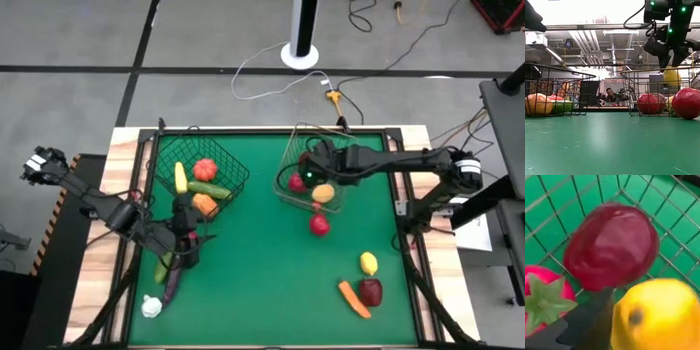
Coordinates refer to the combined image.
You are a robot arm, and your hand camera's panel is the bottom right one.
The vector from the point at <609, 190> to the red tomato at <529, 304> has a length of seventeen centimetres.
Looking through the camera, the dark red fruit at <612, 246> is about nineteen centimetres away.
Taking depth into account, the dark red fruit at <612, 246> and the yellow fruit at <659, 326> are eleven centimetres apart.
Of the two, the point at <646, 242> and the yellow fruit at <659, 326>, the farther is the point at <646, 242>.
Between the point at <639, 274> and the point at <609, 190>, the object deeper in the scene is the point at <609, 190>.
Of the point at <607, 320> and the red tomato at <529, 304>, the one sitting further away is the red tomato at <529, 304>.
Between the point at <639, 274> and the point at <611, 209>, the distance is six centimetres.
